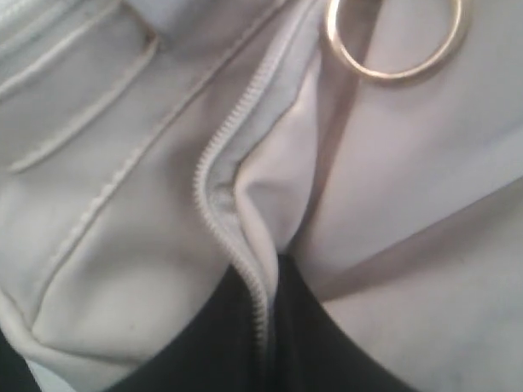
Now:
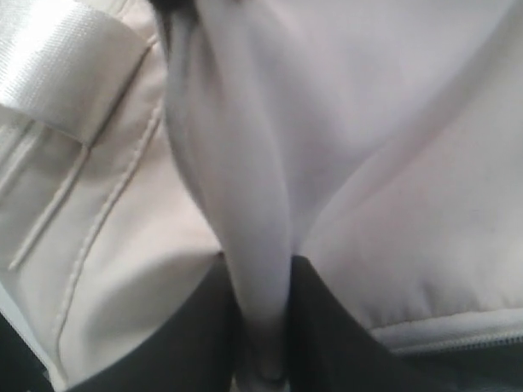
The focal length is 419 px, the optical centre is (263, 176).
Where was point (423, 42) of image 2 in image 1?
out of view
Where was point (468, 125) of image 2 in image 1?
out of view
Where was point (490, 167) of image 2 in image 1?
out of view
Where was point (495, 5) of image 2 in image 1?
out of view
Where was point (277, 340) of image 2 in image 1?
moved
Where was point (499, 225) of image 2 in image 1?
out of view
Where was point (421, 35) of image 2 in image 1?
out of view
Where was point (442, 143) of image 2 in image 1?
out of view
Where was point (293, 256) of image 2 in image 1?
moved
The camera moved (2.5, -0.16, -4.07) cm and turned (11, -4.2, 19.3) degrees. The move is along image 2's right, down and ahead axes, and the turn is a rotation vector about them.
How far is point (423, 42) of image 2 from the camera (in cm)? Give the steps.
In image 1: out of view, so can't triangulate
Depth ~ 17.2 cm
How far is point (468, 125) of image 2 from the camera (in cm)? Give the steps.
In image 1: out of view, so can't triangulate
Depth ~ 16.7 cm
